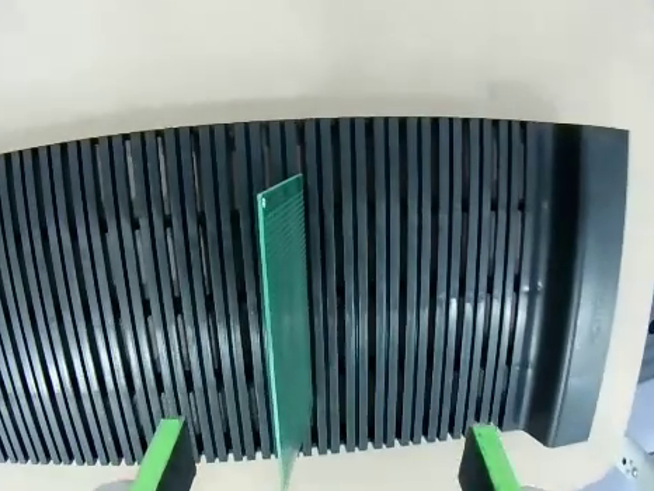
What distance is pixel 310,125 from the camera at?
22.3 cm
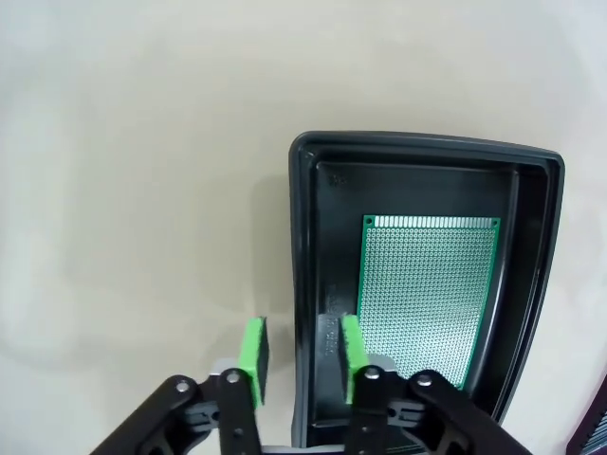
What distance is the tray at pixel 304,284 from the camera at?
14.2 cm
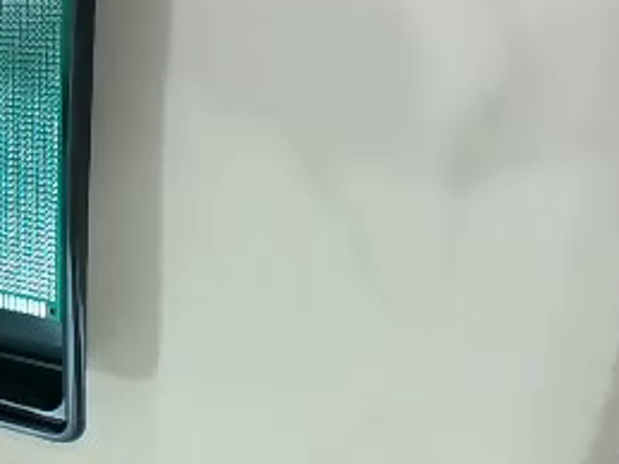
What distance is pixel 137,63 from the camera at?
25.6 cm
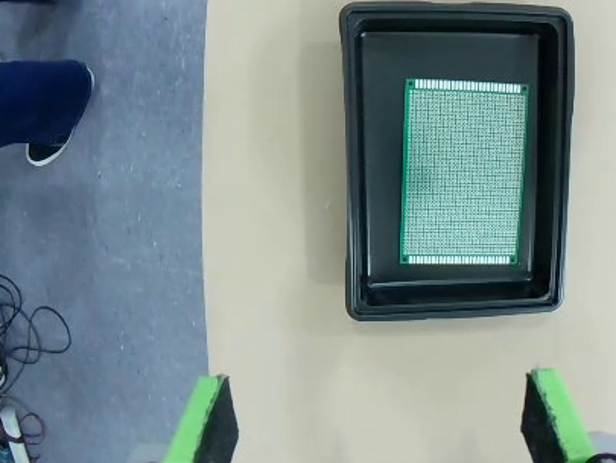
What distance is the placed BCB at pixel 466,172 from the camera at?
33.7 cm
